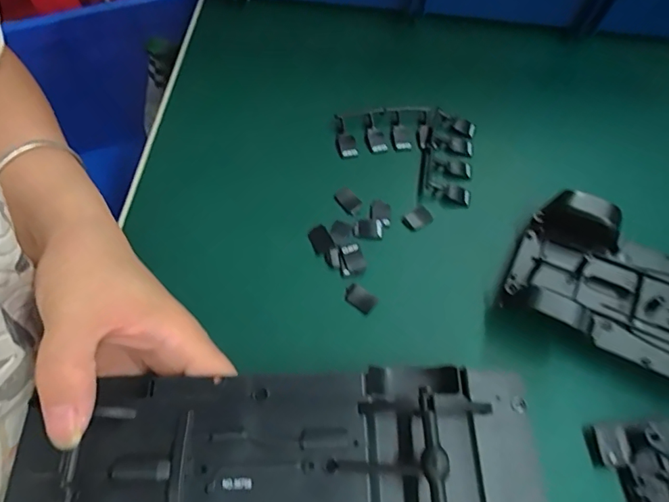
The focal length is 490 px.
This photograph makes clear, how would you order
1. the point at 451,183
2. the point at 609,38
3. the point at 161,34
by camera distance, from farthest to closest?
the point at 161,34, the point at 609,38, the point at 451,183

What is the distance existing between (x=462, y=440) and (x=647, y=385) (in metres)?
0.106

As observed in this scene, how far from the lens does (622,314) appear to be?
0.801 feet

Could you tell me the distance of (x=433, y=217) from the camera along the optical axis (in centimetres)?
28.9

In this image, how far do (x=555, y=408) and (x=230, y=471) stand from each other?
6.24 inches

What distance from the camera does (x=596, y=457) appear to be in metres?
0.227

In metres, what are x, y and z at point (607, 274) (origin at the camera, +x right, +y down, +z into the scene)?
(0.143, 0.012, 0.257)

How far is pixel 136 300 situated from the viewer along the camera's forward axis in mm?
199

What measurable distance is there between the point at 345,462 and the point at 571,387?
0.128 m

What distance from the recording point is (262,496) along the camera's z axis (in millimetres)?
174

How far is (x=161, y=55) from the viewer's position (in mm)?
1018

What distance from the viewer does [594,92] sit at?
0.389 m

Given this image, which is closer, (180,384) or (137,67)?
(180,384)

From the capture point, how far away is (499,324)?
0.258 meters

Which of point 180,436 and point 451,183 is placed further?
point 451,183

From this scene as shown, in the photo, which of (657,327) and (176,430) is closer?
(176,430)

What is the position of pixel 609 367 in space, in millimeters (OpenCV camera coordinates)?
(133, 56, 236)

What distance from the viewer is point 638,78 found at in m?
0.361

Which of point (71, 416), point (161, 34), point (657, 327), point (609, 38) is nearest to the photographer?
point (71, 416)

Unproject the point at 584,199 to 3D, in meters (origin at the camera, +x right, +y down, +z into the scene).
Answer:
(0.132, -0.027, 0.259)

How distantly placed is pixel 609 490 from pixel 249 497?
16.2cm

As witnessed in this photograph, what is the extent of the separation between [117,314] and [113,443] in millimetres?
47
